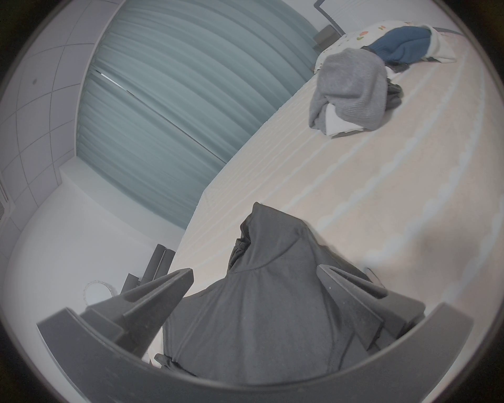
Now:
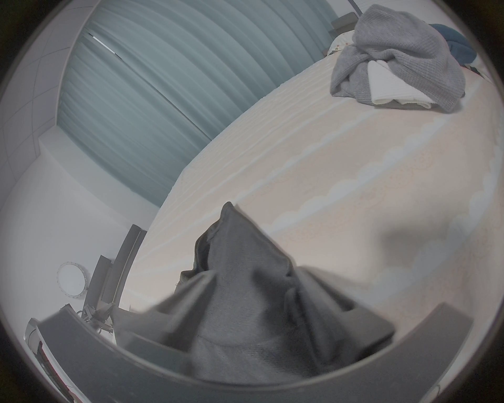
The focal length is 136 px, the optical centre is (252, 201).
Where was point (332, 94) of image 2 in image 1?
[310, 127]
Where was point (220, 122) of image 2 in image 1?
[231, 146]
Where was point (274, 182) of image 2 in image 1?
[277, 191]
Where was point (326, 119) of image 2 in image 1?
[305, 149]
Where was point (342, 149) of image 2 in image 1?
[309, 169]
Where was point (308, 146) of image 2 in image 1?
[294, 168]
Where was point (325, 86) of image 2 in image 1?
[306, 119]
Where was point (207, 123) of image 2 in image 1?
[219, 148]
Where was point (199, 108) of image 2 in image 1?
[211, 135]
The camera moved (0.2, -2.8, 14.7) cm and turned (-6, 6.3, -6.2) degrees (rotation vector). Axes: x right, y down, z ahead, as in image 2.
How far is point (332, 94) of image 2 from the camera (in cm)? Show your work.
In image 1: (310, 127)
Lens distortion: too large to triangulate
Estimated depth ≈ 19.6 cm
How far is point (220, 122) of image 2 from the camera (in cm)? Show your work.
In image 1: (231, 146)
Lens distortion: too large to triangulate
Estimated depth ≈ 115.4 cm
